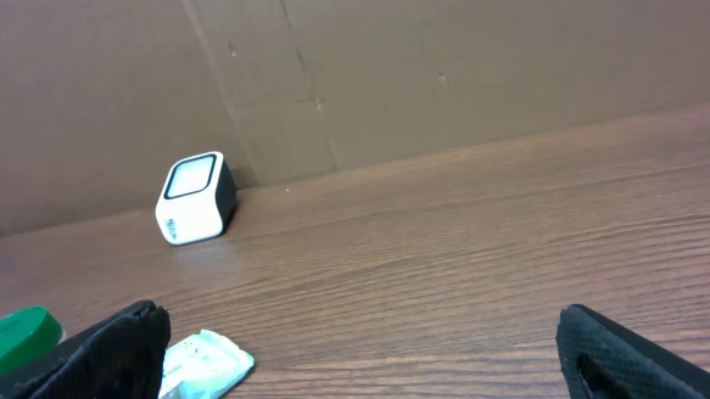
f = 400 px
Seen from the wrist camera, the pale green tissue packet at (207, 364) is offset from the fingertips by 13.3 cm left.
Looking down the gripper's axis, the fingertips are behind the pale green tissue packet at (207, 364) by 15.5 cm.
